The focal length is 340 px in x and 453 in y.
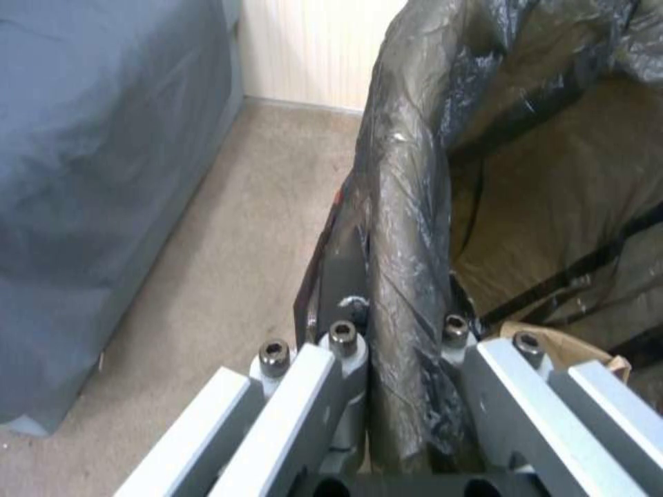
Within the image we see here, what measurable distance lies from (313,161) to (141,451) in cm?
58.1

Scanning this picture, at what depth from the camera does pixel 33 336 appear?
361 mm

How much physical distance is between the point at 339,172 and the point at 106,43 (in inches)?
19.44

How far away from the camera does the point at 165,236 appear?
68.2cm

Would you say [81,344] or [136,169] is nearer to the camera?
[81,344]

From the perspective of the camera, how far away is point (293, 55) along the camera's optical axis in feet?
3.021

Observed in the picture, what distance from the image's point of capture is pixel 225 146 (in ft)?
2.934

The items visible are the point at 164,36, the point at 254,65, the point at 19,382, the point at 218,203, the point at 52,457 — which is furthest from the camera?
the point at 254,65

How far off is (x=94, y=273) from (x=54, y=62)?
0.744ft

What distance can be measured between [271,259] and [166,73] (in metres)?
0.306

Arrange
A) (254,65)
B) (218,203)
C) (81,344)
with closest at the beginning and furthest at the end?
1. (81,344)
2. (218,203)
3. (254,65)

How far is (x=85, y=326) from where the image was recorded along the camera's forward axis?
0.422 m

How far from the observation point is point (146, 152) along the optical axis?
20.97 inches

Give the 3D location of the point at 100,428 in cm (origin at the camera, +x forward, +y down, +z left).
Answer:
(50.7, 19.5, 34.5)

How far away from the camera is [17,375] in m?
0.362

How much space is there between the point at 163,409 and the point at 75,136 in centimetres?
31.2

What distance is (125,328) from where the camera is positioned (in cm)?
60.0

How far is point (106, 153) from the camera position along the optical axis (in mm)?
454

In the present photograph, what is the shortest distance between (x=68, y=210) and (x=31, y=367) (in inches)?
5.37

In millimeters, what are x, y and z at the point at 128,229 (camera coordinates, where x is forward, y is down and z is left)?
(509, -28, 303)

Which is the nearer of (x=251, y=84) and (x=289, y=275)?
(x=289, y=275)

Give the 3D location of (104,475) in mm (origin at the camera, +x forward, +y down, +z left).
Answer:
(469, 230, 313)

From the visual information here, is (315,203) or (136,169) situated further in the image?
(315,203)
